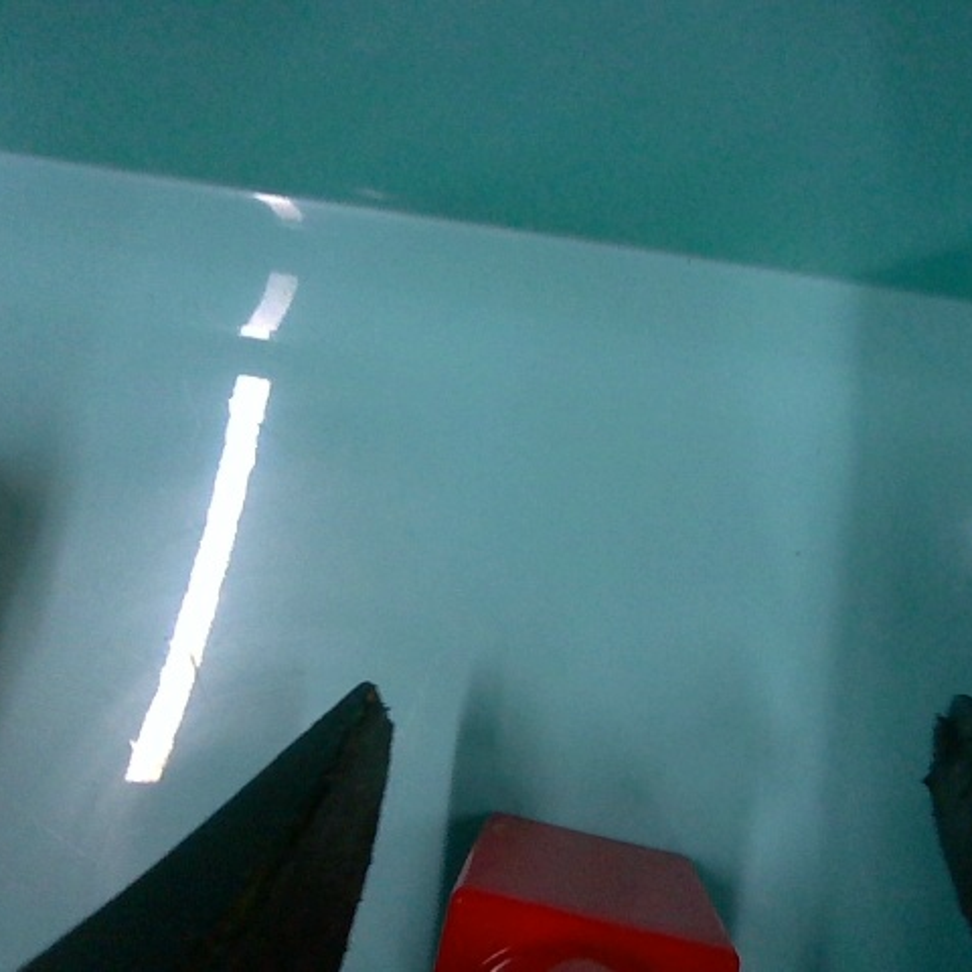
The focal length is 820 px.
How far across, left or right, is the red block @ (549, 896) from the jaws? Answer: 1.2 centimeters to the left, more or less.
